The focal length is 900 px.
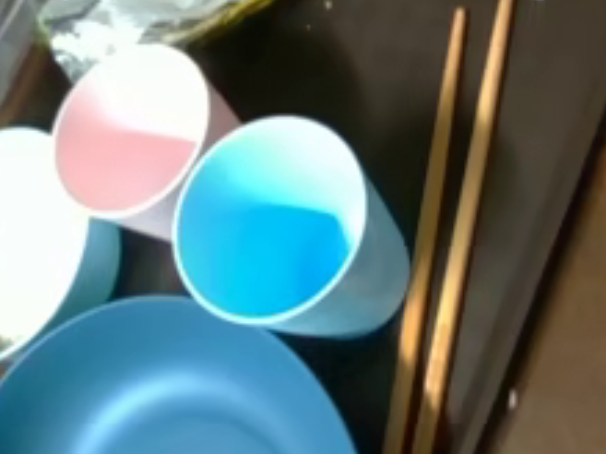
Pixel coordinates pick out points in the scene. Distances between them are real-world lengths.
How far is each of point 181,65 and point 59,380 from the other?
152 mm

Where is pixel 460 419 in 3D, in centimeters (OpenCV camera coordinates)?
(5.9, 7.4, 35.3)

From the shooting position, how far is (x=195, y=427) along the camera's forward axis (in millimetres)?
396

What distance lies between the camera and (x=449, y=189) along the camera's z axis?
1.262ft

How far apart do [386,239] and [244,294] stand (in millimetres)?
57

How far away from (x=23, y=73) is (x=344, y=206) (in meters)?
0.259

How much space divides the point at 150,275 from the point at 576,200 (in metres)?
0.197

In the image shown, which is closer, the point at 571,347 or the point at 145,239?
the point at 571,347

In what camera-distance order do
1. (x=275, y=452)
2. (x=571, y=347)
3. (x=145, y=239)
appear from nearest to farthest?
(x=571, y=347) → (x=275, y=452) → (x=145, y=239)

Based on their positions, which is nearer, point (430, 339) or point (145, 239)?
point (430, 339)

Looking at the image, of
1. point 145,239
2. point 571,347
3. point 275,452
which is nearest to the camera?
point 571,347

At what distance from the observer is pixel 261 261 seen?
36.1cm

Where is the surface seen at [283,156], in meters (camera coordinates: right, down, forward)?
(-0.008, -0.027, 0.341)

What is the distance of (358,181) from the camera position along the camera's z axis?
313mm

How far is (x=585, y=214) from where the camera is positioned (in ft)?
1.192

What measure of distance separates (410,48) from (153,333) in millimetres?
173

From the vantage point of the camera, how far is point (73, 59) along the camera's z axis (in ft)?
1.538

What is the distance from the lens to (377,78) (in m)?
0.416

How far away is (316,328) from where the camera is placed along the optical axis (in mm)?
336

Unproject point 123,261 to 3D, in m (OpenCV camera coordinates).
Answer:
(-0.090, 0.017, 0.443)

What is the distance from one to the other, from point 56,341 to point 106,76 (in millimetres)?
118

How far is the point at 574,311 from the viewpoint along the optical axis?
13.90 inches
